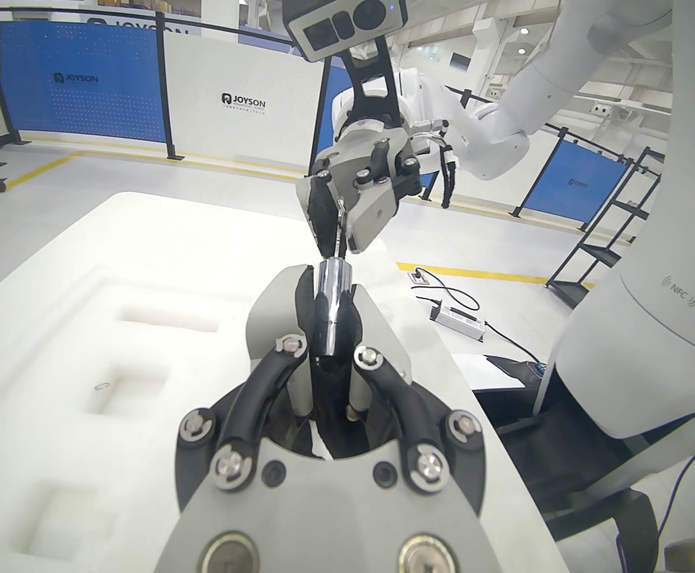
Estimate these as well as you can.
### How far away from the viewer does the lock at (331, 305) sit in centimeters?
Around 11.8 centimeters

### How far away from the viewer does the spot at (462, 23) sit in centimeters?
Around 389.8 centimeters

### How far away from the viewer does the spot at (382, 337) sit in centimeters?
Around 9.6 centimeters

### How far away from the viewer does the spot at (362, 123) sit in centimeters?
Around 20.6 centimeters

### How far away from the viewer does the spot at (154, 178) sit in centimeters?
Around 214.8 centimeters

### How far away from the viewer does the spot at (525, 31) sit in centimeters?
Around 362.1 centimeters

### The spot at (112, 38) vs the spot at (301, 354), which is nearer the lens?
The spot at (301, 354)

